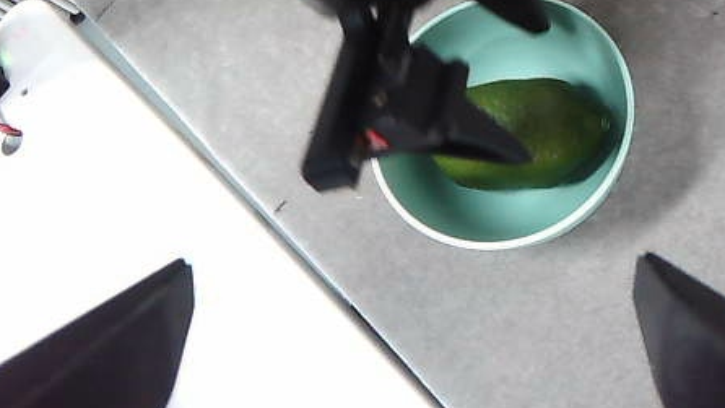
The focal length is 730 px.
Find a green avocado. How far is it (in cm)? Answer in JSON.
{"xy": [555, 117], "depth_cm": 32.3}
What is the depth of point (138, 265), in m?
0.429
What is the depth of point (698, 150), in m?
0.338
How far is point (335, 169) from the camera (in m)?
0.236
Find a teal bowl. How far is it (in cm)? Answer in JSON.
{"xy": [576, 52], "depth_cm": 34.3}
